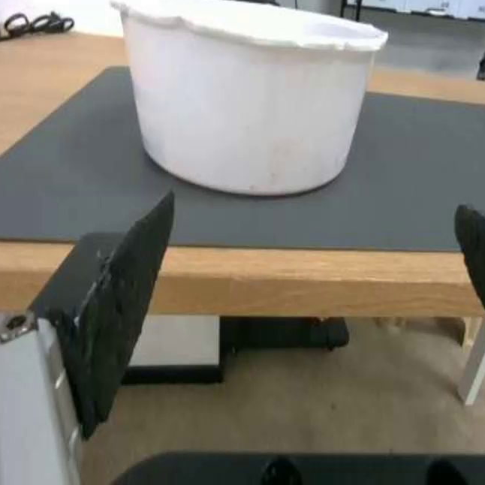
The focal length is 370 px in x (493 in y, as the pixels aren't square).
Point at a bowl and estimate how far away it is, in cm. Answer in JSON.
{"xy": [248, 101], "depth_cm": 25.7}
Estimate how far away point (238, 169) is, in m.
0.283
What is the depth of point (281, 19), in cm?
41.4
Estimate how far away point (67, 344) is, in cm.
7.4
